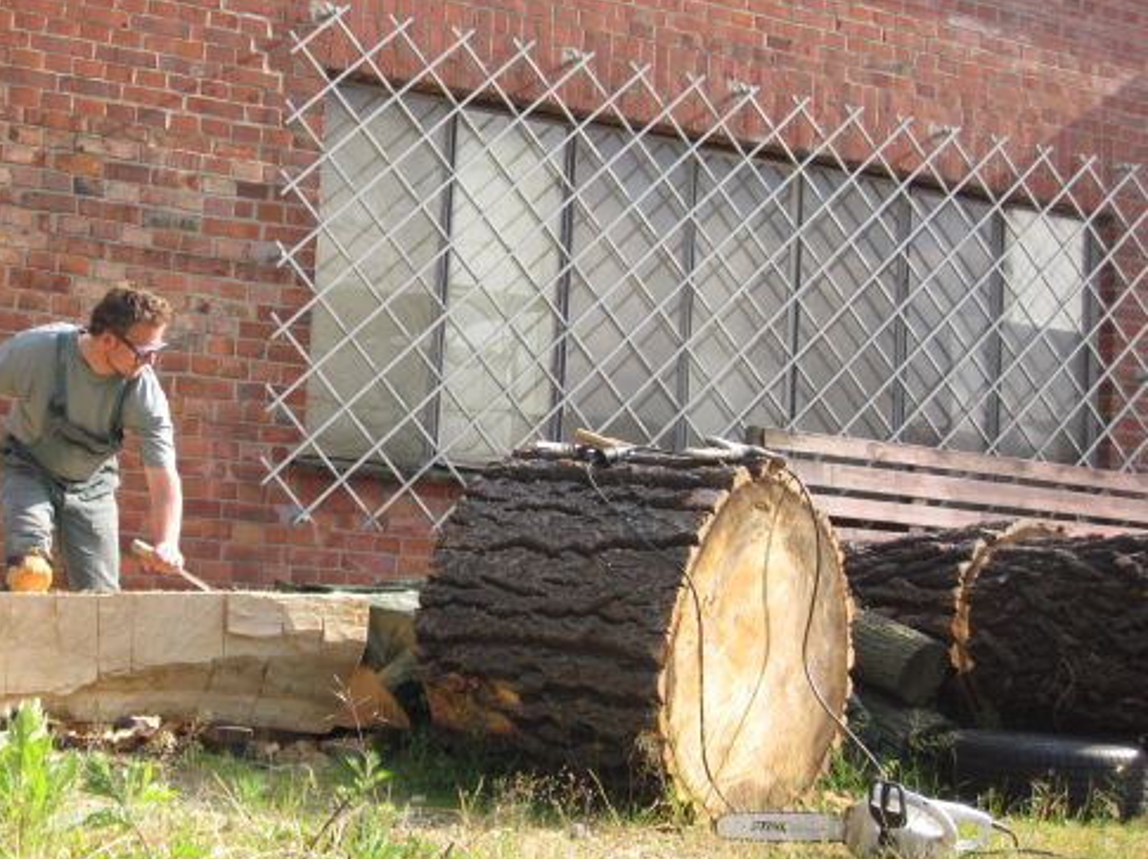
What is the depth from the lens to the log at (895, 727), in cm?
630.7
